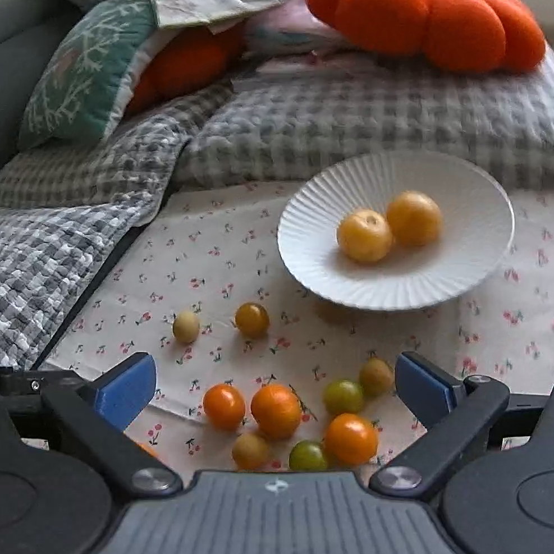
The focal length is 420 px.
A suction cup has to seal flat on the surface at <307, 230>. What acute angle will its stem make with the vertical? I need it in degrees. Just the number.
27
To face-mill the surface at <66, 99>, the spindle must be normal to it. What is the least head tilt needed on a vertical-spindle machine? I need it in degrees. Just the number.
51
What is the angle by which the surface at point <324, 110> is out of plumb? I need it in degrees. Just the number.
82
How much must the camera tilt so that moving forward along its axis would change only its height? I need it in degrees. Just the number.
46
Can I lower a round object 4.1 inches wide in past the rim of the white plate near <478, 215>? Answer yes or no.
Yes
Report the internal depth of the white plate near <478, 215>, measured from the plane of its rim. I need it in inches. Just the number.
1.4
